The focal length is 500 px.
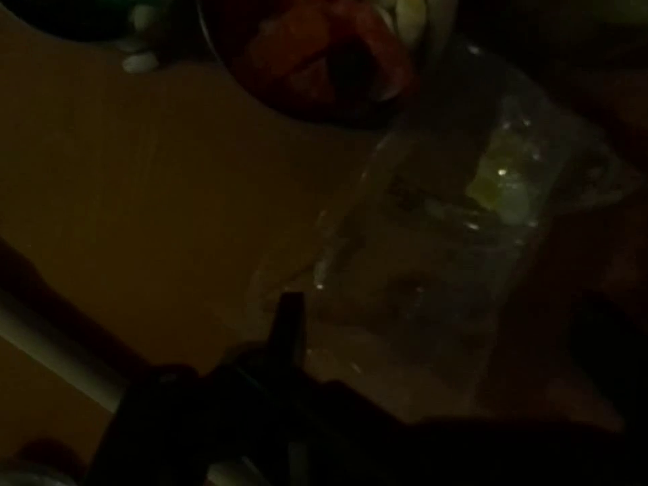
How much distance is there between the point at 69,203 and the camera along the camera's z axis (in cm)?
17.7

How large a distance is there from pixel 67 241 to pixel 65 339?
0.116 ft

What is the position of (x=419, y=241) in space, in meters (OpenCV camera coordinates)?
(0.035, 0.000, 0.182)

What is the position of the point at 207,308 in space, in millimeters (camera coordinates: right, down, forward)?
(-43, 25, 186)

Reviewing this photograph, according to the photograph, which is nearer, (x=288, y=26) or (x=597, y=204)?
(x=288, y=26)

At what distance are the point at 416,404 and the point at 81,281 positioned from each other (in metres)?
0.135

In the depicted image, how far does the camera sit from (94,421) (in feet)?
0.636

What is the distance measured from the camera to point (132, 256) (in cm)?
18.2

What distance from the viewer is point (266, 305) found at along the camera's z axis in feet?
0.611

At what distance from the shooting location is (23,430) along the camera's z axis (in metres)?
0.194

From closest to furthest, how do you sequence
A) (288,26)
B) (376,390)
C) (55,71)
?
(288,26), (55,71), (376,390)

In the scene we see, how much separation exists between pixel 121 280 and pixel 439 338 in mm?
121

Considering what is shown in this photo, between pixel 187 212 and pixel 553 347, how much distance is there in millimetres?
149

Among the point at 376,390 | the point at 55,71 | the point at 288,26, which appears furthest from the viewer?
the point at 376,390

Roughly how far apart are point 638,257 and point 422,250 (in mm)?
84

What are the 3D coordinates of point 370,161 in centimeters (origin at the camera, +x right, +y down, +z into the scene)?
(1.7, -2.9, 17.6)

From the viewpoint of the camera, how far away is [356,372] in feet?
0.633

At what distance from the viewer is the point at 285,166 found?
0.176m

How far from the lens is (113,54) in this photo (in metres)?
0.168

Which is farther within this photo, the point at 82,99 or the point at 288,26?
the point at 82,99

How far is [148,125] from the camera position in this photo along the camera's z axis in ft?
0.565

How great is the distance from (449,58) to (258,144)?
72 millimetres
